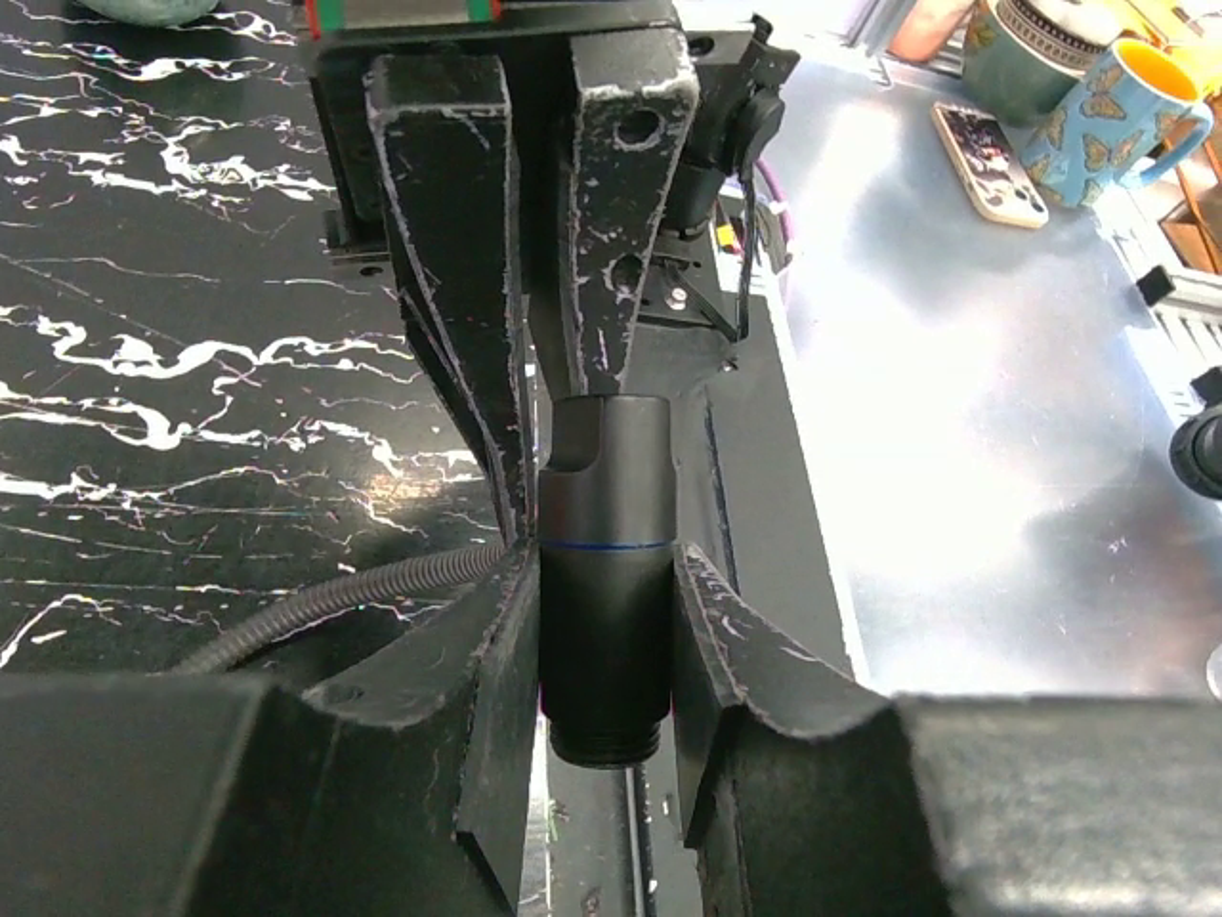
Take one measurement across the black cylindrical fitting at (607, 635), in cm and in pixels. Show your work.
Physical span: about 6.4 cm
Edges: (607, 396), (607, 768)
Apparent span = 768 - 396 = 372 px
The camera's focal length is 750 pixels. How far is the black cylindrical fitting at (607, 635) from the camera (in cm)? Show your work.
Distance = focal length * physical span / apparent span = 750 * 6.4 / 372 = 12.9 cm
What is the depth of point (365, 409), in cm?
38.1
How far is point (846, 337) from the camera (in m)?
0.515
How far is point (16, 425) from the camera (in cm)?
32.7
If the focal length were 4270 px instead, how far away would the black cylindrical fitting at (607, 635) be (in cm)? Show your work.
Distance = focal length * physical span / apparent span = 4270 * 6.4 / 372 = 73.5 cm
